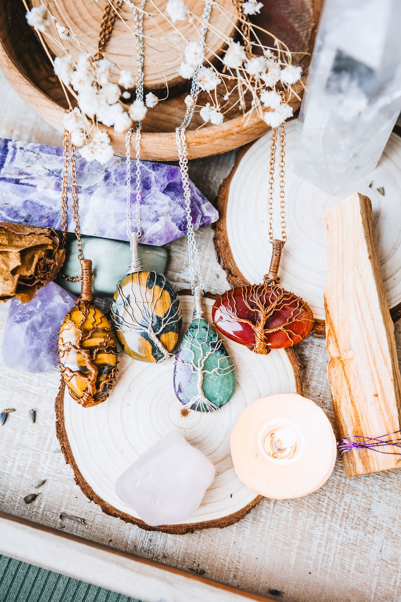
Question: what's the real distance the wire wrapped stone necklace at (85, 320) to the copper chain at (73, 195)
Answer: Best guess: 5.1 cm.

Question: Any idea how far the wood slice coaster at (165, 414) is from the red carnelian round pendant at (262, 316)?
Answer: About 5.5 cm apart.

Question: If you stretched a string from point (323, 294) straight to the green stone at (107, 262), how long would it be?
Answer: roughly 9.0 cm

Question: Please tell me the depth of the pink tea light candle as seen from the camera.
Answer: The pink tea light candle sits about 18.7 cm away.

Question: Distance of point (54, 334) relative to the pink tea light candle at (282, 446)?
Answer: roughly 10.0 cm

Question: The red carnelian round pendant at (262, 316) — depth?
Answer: Roughly 19.0 cm.

